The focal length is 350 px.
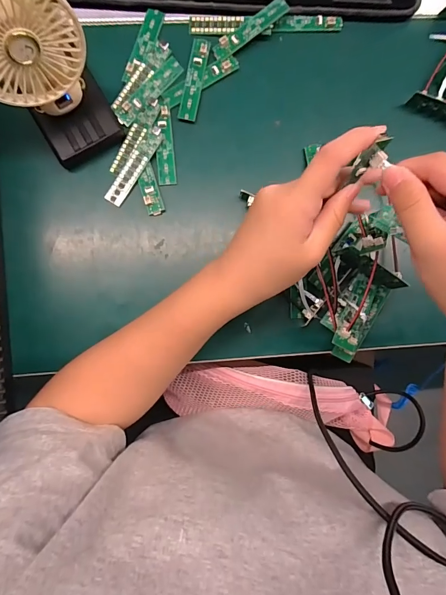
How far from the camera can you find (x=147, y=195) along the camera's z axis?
0.34 metres

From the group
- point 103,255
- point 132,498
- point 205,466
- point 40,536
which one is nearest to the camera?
point 40,536

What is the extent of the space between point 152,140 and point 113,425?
0.880ft

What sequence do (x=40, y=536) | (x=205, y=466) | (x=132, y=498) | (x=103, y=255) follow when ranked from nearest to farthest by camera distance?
(x=40, y=536)
(x=132, y=498)
(x=205, y=466)
(x=103, y=255)

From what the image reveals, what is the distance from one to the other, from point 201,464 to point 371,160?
9.54 inches

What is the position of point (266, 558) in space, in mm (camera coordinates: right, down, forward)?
(27, 162, 215)

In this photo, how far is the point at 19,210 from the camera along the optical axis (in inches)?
13.42

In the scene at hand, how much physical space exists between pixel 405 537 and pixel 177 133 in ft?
1.26

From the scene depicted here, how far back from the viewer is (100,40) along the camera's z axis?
376 millimetres

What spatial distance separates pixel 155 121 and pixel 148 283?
0.529ft

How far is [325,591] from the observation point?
20.7 centimetres

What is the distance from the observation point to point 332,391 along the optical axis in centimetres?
39.5

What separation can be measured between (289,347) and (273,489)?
0.425 ft

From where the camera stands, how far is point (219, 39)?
0.35m

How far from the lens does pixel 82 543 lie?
0.19 meters

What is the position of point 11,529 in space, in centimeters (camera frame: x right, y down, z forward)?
(-11.3, 12.4, 18.5)

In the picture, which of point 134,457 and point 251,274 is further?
point 134,457

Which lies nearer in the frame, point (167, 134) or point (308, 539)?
point (308, 539)

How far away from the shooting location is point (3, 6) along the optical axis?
250 millimetres

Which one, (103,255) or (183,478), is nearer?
(183,478)

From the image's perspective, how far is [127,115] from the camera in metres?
0.34

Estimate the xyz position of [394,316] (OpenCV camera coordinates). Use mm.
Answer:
(176, 19, 355)

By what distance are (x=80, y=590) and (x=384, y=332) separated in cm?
31.3
